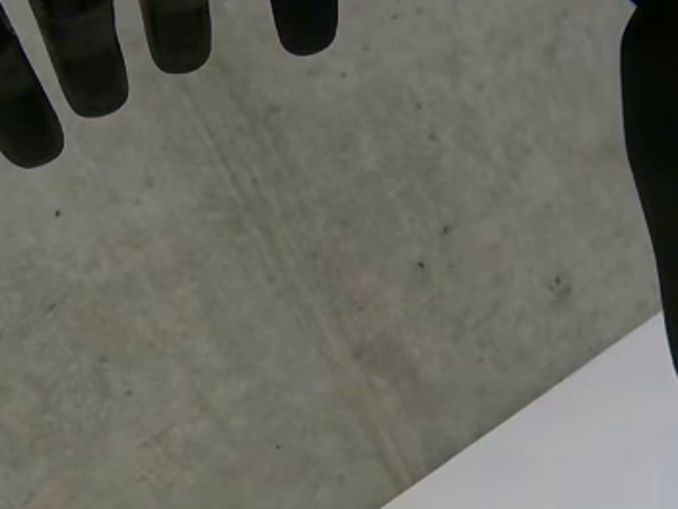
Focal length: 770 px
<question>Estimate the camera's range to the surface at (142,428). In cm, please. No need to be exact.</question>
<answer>In camera coordinates, the surface at (142,428) has a depth of 54 cm.</answer>
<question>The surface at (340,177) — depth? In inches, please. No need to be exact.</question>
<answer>The camera is separated from the surface at (340,177) by 24 in.</answer>
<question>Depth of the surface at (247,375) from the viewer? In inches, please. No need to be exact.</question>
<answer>The surface at (247,375) has a depth from the camera of 23 in.</answer>
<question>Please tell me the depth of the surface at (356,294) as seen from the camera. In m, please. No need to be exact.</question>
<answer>The z-distance from the camera to the surface at (356,294) is 0.61 m.</answer>
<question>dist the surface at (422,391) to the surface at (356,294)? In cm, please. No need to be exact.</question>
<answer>Straight-line distance, the surface at (422,391) to the surface at (356,294): 10 cm.</answer>
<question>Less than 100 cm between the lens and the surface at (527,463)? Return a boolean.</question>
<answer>true</answer>
